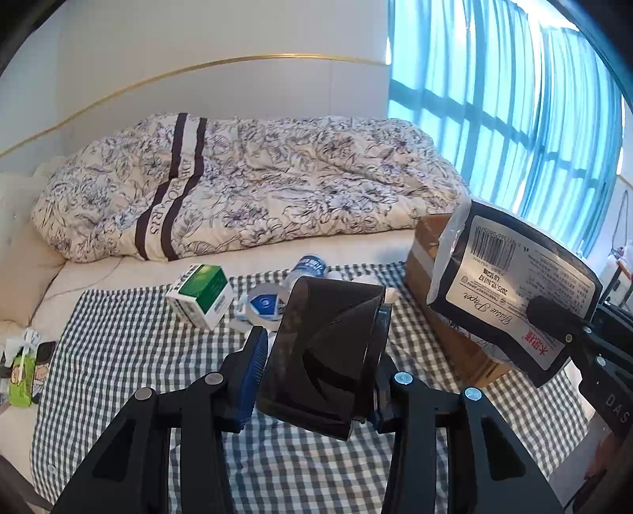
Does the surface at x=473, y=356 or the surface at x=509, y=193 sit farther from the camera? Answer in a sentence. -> For the surface at x=473, y=356 versus the surface at x=509, y=193, the deeper object is the surface at x=509, y=193.
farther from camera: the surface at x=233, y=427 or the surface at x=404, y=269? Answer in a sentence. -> Checking the surface at x=233, y=427 against the surface at x=404, y=269, the farther from the camera turns out to be the surface at x=404, y=269.
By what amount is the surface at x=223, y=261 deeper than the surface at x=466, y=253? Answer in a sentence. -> The extra depth of the surface at x=223, y=261 over the surface at x=466, y=253 is 41.9 cm.
